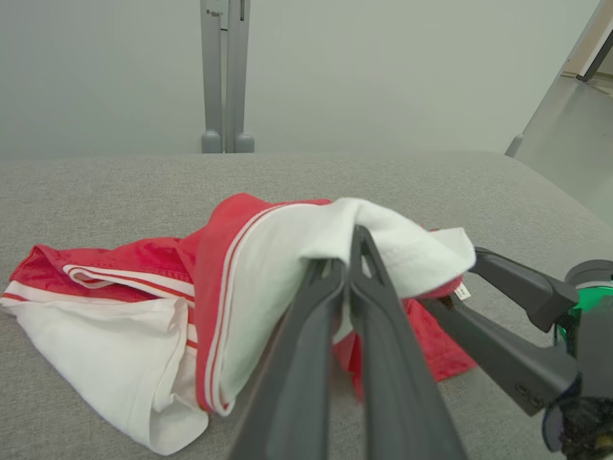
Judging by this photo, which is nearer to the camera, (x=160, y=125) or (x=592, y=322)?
(x=592, y=322)

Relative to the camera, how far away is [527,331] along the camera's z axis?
296mm

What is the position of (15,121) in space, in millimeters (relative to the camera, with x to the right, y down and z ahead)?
(-500, -186, 587)

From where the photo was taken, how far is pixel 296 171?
1.418 ft

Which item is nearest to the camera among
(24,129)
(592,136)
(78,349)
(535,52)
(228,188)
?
(78,349)

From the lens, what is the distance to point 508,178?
526 mm

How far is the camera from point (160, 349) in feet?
0.721

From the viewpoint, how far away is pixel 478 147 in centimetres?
100.8

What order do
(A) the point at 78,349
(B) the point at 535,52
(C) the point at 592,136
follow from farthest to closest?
(C) the point at 592,136 → (B) the point at 535,52 → (A) the point at 78,349

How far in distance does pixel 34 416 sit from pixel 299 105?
66.3 cm

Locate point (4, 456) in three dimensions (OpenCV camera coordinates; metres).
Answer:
(-0.164, 0.123, 0.186)

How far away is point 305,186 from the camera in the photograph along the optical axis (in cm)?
40.3

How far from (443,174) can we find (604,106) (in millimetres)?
3632

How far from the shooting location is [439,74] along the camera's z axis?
78.1 cm

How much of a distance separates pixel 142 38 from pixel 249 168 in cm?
34.8

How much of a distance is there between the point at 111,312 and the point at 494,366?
230 mm

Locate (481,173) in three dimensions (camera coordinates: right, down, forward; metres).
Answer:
(0.291, -0.094, 0.524)

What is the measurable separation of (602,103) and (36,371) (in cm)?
421.4

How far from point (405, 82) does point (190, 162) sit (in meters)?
0.581

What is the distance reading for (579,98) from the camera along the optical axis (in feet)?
9.312

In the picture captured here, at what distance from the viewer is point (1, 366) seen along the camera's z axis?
8.47 inches

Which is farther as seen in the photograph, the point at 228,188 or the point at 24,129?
the point at 24,129

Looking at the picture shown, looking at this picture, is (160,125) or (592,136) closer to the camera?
(160,125)
